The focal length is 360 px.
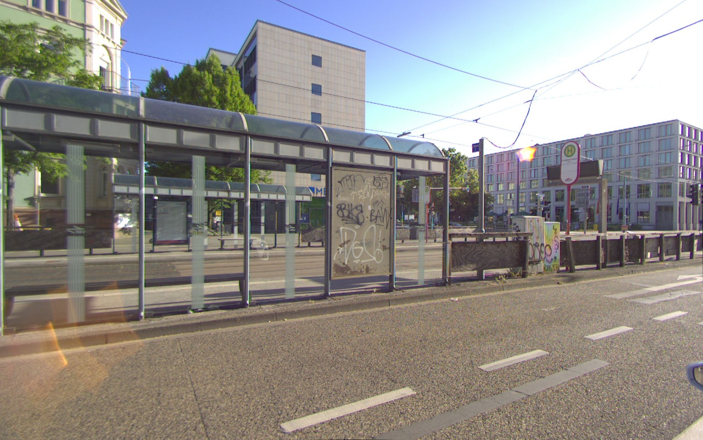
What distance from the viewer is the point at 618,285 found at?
8188mm

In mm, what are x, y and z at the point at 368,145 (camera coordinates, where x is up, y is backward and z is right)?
(1331, -6496, 253)

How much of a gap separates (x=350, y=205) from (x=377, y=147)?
1.17 meters

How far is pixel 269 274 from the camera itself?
27.8 ft

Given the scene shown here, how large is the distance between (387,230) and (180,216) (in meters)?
11.9

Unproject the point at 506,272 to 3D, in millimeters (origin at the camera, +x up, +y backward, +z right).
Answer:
(-1179, -8895, 3760)

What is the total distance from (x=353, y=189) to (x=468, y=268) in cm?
487

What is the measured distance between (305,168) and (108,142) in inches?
136

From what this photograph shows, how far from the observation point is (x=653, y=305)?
6.27 meters

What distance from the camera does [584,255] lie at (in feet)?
34.9

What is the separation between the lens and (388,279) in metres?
6.98

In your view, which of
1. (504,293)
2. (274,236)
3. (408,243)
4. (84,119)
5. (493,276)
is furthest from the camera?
(408,243)

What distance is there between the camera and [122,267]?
10.4m

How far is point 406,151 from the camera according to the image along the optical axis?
695 cm

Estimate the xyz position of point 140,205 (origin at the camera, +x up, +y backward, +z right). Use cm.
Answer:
(23, -491, -290)

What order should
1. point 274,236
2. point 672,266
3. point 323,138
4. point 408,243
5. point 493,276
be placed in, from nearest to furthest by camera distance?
point 323,138, point 493,276, point 672,266, point 274,236, point 408,243

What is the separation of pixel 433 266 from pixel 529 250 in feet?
8.12

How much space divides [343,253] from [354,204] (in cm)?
85

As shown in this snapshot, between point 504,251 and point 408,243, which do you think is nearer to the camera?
point 504,251

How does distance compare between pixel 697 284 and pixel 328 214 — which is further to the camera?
pixel 697 284

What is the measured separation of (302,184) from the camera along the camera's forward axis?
4272 cm

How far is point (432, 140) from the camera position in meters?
7.82

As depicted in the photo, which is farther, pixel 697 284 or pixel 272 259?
pixel 272 259
